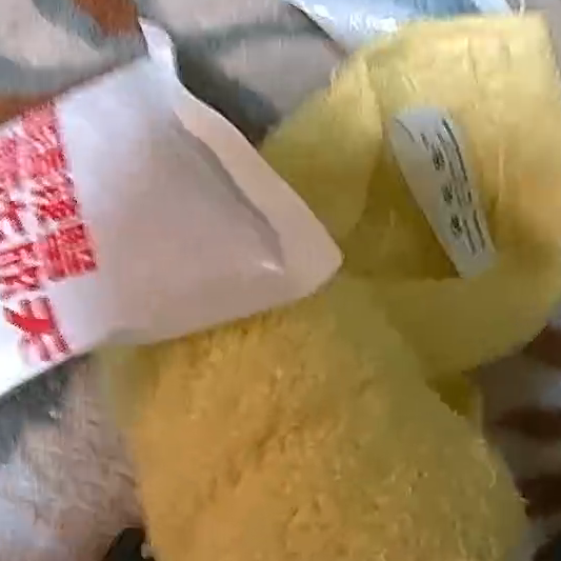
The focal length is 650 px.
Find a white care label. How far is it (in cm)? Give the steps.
Location: (448, 192)
Edges: (414, 108), (470, 276)
Apparent size = √((470 − 414)² + (276 − 108)²) = 177 px
Real size ≈ 3.4 cm
Distance from the camera = focal length × real size / apparent size = 650 × 3.4 / 177 = 12.5 cm
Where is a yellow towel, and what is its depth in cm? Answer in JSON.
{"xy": [327, 476], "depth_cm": 7.8}
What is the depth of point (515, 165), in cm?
12.0
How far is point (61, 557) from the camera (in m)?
0.107
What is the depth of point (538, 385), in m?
0.145
